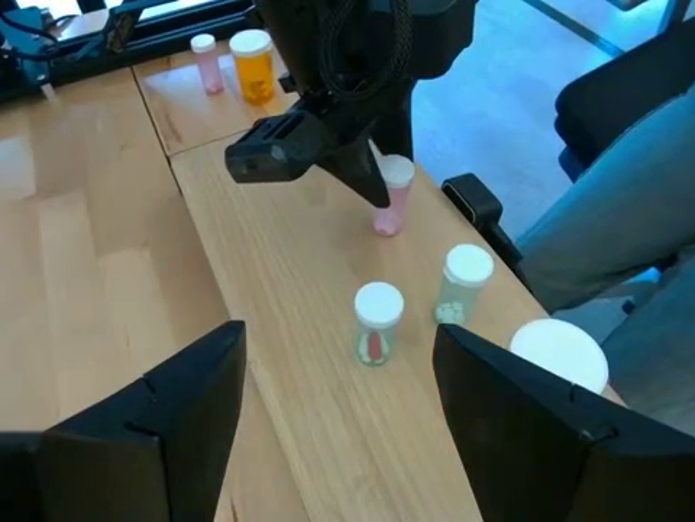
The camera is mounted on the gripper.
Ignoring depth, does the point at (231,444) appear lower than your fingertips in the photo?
yes
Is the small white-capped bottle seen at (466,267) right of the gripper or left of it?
right
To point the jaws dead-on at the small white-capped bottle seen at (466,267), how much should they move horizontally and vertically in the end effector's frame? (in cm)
right by 8.5 centimeters, then down by 3.7 centimeters
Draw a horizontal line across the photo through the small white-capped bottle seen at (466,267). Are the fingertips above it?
no
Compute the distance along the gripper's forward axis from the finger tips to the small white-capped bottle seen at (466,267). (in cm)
15.5 centimeters
